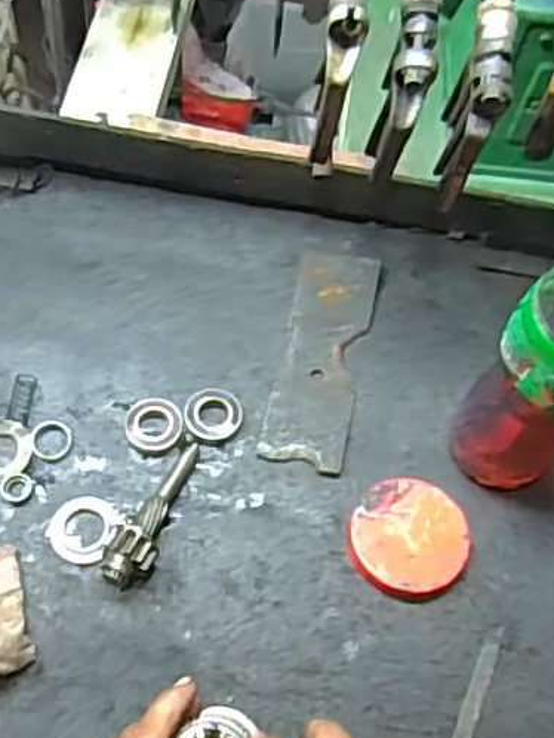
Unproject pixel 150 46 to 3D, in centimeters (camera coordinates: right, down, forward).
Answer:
(-14.6, -36.5, 98.3)

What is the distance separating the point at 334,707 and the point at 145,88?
68.6 centimetres

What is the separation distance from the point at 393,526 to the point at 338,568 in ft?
0.170

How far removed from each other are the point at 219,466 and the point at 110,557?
0.392ft

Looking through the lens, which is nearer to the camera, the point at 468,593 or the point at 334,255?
the point at 468,593

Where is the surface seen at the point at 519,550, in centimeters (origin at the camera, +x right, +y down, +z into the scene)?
(18.7, 14.2, 65.4)

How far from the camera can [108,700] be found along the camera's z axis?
0.581 metres

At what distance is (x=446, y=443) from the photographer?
0.689 m

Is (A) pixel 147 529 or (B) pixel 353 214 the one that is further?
(B) pixel 353 214

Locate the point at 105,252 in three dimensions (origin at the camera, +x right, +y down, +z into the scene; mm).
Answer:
(-157, -104, 771)

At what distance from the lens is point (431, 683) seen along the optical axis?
0.599 metres

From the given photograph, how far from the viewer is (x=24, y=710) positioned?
569mm

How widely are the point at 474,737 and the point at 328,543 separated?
170 millimetres

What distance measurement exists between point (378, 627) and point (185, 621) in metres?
0.142

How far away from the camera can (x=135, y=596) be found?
0.609 m

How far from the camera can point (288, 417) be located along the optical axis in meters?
0.682

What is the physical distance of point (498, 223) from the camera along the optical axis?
2.588ft

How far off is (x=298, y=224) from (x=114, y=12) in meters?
0.408

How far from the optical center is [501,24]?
51.1 cm

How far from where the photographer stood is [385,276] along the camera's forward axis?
0.764 meters

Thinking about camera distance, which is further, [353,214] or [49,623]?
[353,214]
